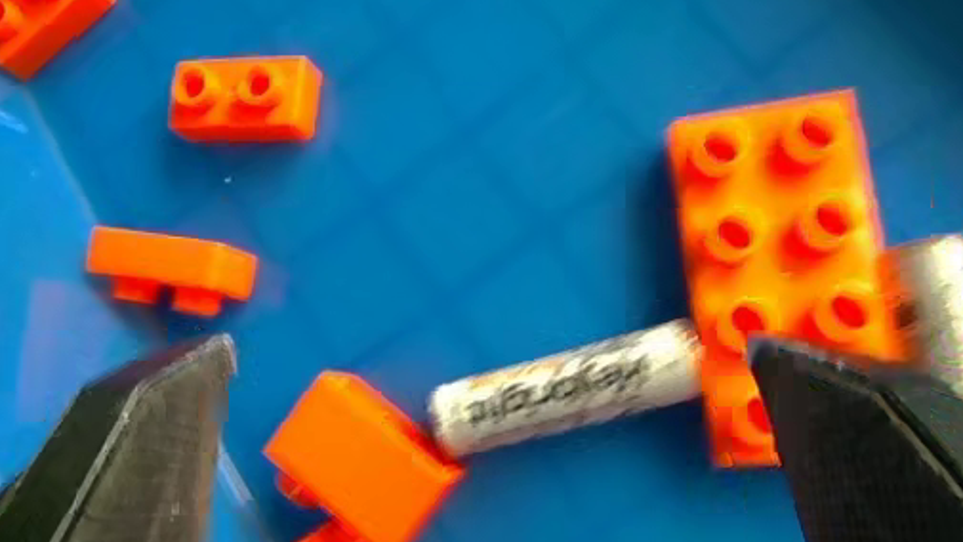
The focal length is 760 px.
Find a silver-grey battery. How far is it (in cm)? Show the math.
Position in the image: (639, 371)
Endpoints: (434, 428), (699, 355)
Size in the image = √((699 − 434)² + (428 − 355)²) = 275 px
Physical size ≈ 4.6 cm
Distance from the camera = focal length × physical size / size in the image = 760 × 4.6 / 275 = 12.7 cm
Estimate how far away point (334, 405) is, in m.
0.134
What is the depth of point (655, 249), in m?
0.138
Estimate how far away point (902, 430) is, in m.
0.068
